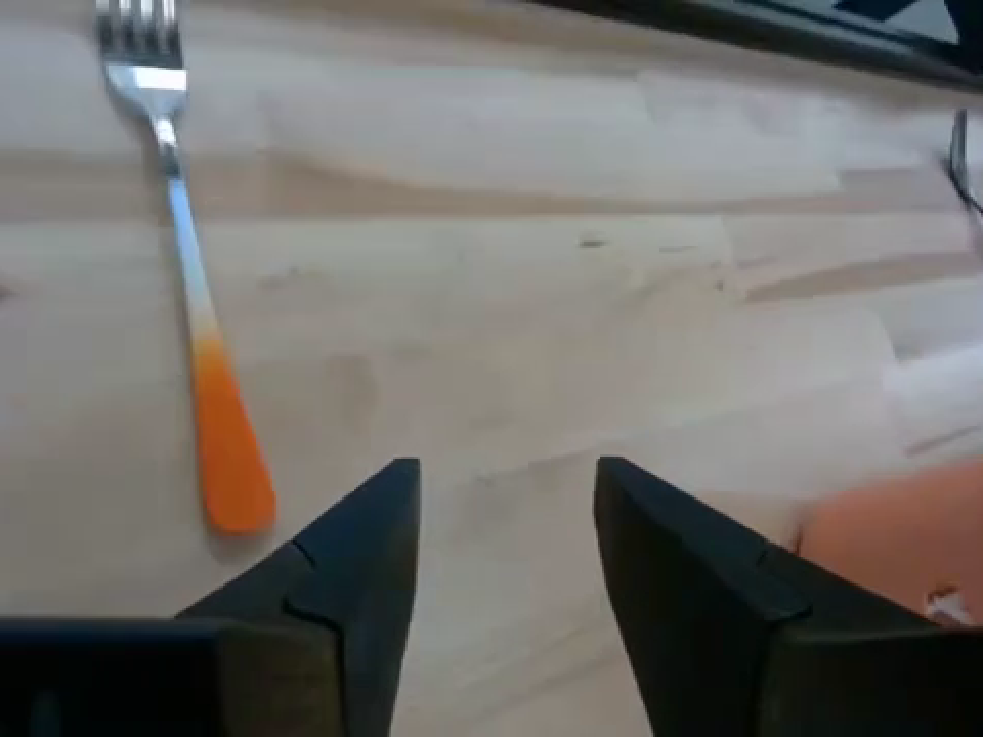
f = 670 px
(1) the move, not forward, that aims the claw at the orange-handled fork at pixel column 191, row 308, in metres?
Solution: left by 0.080; up by 0.012
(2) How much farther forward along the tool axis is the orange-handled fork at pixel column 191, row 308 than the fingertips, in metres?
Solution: 0.073
